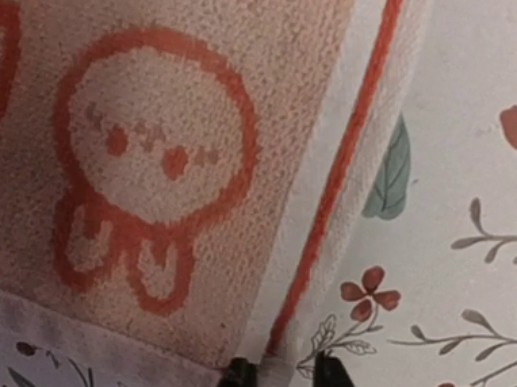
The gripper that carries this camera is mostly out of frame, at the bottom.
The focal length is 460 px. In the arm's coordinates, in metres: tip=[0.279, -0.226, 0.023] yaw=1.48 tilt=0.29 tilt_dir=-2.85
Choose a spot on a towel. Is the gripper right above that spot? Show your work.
Towel: at (175, 12)
Where the gripper would land: (294, 329)
Gap right in the picture ~ -0.026 m
Gap up in the picture ~ 0.079 m
Picture right, in the arm's axes = (cos(yaw), sin(yaw)) = (cos(1.48), sin(1.48)) = (0.091, 0.996)
Picture up, in the arm's axes = (-sin(yaw), cos(yaw)) = (-0.996, 0.091)
Move = gap right * picture right + gap up * picture up = -0.026 * (0.091, 0.996) + 0.079 * (-0.996, 0.091) = (-0.081, -0.019) m
Goal = tip + move = (0.279, -0.226) + (-0.081, -0.019) = (0.198, -0.245) m
Distance to move = sqrt((-0.081)**2 + (-0.019)**2) = 0.083 m
Lined up (within 0.02 m)? 0.083 >= 0.02, so no
